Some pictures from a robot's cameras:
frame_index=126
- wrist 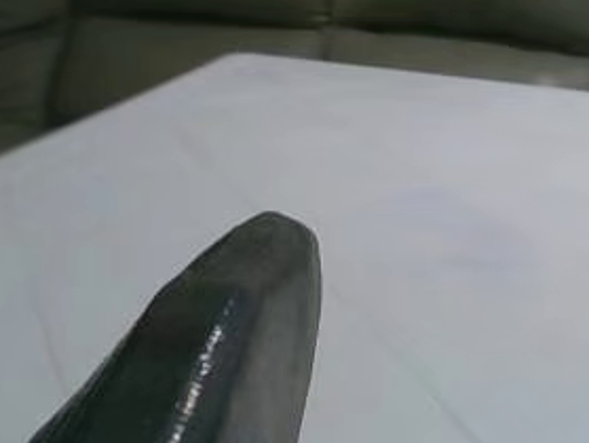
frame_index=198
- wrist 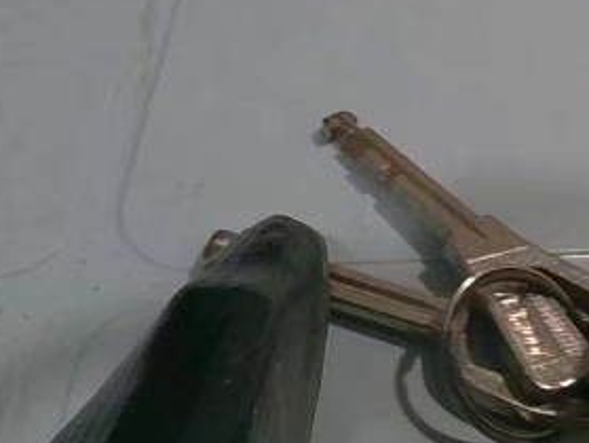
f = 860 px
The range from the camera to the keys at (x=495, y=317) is 0.102m.
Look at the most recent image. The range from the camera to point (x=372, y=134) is 0.134m.
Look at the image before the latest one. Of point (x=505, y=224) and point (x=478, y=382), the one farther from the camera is point (x=505, y=224).
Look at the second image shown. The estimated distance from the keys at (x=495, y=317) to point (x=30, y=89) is 0.084m.
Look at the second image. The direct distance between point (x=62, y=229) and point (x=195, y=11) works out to 0.051m.
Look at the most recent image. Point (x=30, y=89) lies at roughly 0.144m from the camera.
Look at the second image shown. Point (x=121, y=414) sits 0.066m from the camera.
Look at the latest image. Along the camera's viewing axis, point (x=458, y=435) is 0.106m out.
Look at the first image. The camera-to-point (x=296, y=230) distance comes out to 0.100m.
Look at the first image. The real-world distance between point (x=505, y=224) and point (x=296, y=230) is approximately 0.346m.
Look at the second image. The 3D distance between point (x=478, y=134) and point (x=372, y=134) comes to 0.018m.
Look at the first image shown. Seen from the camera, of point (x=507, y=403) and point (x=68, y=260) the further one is point (x=68, y=260).
